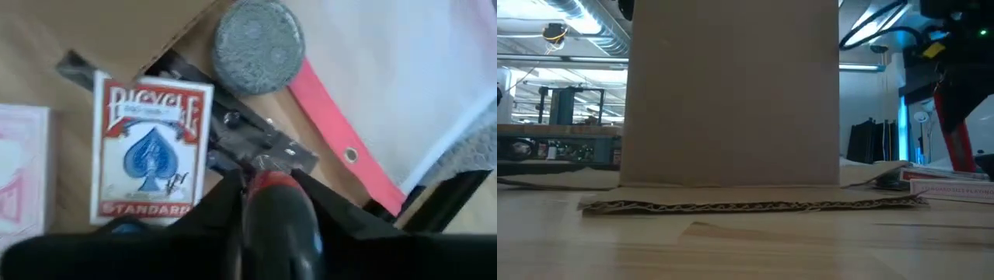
Say how the jaws should travel, in their own frame, to arrive at the grey disc at (256, 46). (Unit: centimetres) Tell me briefly.
Move 0.6 centimetres left, 5.5 centimetres up and 7.6 centimetres forward.
Determine whether the blue Bicycle card deck at (151, 148) is within 20 centimetres of the end-effector fingertips. (yes/no)
Yes.
